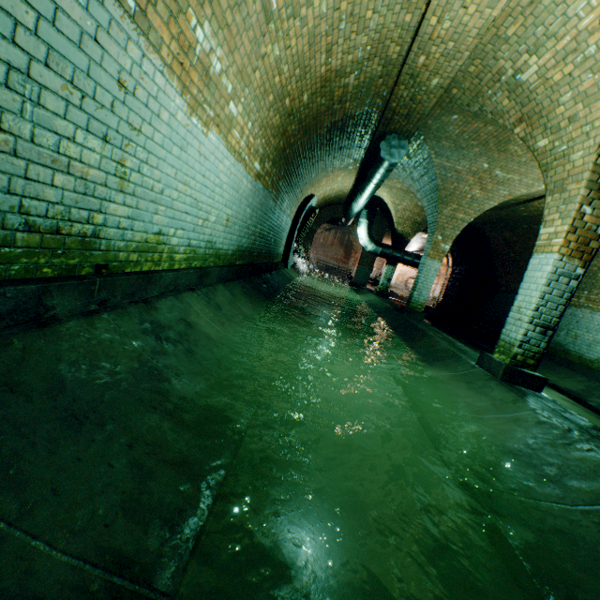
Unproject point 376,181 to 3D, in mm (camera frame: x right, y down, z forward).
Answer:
(2167, -3363, 8508)

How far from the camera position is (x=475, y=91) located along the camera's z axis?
4977 millimetres

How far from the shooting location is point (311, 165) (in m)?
9.05

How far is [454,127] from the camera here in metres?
6.46

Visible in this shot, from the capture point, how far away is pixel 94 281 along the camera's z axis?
2129 millimetres

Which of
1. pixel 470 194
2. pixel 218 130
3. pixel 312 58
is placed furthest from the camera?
pixel 470 194

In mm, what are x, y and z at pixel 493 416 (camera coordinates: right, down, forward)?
(2164, 1305, 3354)

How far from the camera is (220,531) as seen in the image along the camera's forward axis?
1400 millimetres

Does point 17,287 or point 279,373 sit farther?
point 279,373

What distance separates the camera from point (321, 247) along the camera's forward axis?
110 ft

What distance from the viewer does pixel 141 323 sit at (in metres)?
2.45

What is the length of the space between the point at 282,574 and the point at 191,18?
3.60 m

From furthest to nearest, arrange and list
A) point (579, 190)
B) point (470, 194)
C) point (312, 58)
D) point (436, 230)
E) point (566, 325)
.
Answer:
point (566, 325) → point (436, 230) → point (470, 194) → point (312, 58) → point (579, 190)

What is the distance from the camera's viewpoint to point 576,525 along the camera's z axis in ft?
6.50

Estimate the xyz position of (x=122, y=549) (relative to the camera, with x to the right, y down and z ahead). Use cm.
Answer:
(-64, 90, 108)

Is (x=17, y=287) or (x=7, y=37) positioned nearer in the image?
(x=7, y=37)

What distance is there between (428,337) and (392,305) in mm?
5206

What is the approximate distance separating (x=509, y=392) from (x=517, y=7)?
15.1ft

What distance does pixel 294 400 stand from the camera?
112 inches

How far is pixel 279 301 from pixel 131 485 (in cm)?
545

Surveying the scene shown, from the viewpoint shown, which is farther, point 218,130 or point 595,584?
point 218,130

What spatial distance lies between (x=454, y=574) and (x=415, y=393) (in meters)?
2.24

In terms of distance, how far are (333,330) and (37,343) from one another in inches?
202
